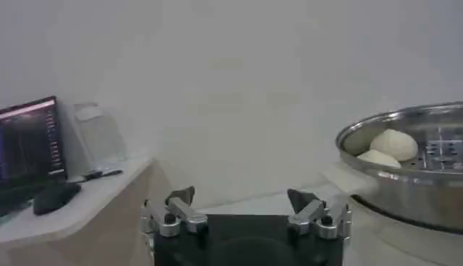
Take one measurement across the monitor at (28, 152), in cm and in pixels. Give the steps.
Actual span ≈ 24.1 cm
Edge pixels: (22, 105), (33, 182)
Span in pixels = √((33 - 22)² + (182 - 105)²) = 78 px
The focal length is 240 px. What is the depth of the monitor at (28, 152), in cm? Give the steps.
Depth = focal length × actual span / span in pixels = 240 × 24.1 / 78 = 74.2 cm
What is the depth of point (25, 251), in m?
0.870
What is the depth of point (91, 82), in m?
0.711
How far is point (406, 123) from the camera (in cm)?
46.7
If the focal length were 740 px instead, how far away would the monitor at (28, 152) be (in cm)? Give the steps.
Depth = focal length × actual span / span in pixels = 740 × 24.1 / 78 = 228.6 cm
